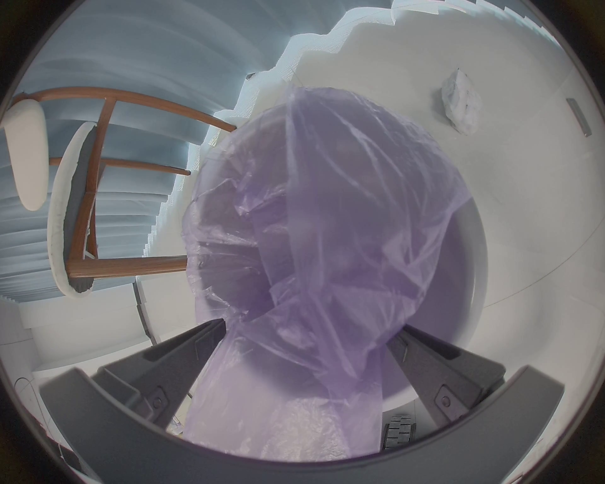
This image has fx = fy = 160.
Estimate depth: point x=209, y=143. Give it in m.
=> 0.540 m
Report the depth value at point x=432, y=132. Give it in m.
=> 0.212 m
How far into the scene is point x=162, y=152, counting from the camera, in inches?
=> 19.0 in
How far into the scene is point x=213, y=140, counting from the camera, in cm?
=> 52.5 cm
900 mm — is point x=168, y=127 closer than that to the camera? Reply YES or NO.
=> YES
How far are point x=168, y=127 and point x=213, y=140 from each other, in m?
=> 0.181 m
